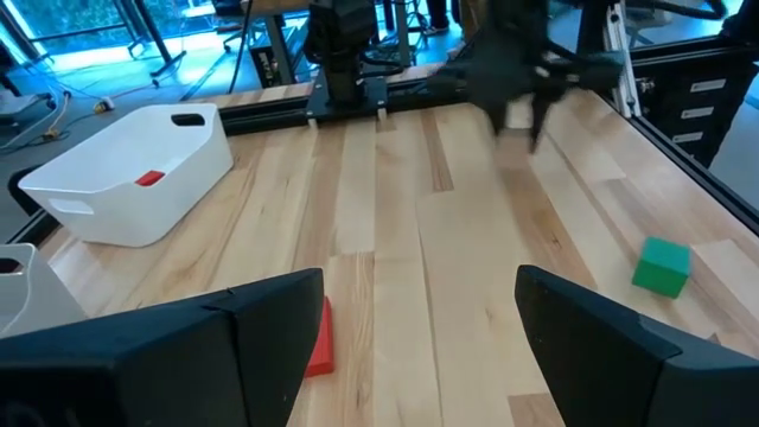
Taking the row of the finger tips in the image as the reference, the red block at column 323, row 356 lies below it.
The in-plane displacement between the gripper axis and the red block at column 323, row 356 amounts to 5.3 cm to the left and 13.0 cm down.
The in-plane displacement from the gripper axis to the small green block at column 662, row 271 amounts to 19.4 cm to the right and 7.7 cm down.
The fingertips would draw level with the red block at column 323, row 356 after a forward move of 12.5 cm.
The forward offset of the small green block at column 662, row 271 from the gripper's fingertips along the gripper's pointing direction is 15.3 cm.
